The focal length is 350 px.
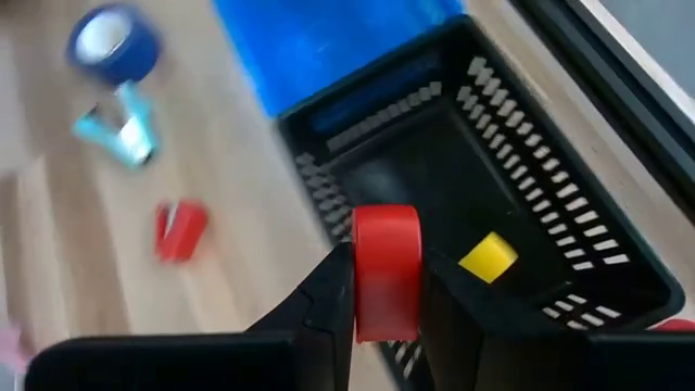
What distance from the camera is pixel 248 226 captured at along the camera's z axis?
9.09 inches

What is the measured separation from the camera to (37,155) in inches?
11.20

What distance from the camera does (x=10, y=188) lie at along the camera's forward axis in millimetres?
280

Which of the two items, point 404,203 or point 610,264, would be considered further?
point 404,203

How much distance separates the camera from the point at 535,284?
0.603 feet

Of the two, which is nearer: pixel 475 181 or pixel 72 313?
pixel 475 181

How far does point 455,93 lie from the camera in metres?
0.208

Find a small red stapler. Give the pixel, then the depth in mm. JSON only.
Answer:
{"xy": [186, 231], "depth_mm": 223}

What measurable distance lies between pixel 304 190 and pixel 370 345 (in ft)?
0.317

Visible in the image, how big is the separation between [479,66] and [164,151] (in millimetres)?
224

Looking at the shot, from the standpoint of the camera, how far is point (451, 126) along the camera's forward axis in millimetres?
215

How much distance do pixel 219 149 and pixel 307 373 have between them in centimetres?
23.4

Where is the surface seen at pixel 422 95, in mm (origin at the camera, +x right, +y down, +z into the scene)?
(42, -60, 210)

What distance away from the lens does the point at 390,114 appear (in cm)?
21.2

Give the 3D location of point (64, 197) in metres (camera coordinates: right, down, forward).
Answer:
(-0.222, 0.001, 0.267)

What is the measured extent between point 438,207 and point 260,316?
0.126 meters

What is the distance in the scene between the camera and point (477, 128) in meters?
0.204

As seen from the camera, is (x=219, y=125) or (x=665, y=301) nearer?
(x=665, y=301)
